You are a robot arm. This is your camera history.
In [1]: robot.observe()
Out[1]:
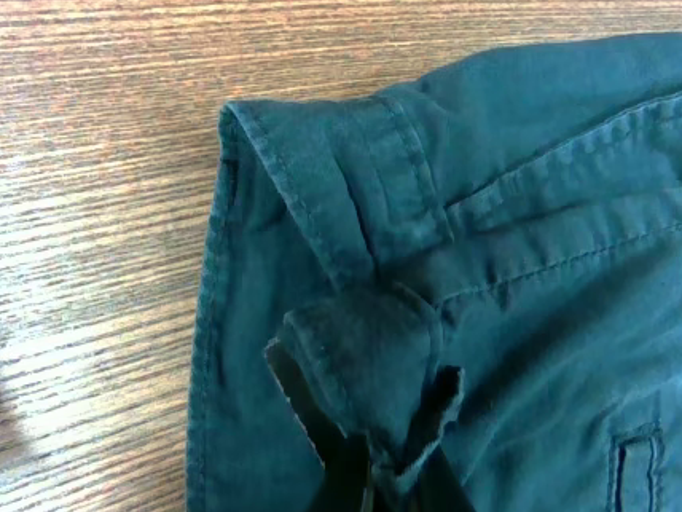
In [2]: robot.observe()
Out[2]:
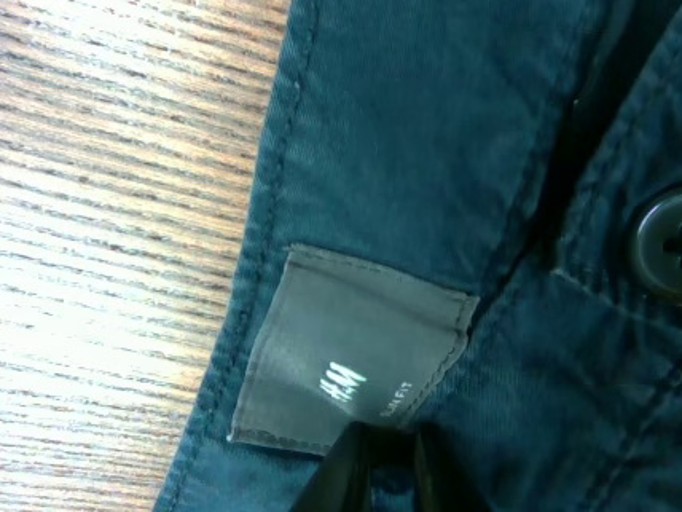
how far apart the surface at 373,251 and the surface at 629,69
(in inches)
2 inches
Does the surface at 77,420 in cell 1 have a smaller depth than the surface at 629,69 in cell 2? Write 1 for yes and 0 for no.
0
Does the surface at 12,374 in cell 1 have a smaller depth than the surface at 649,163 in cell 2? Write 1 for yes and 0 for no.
0
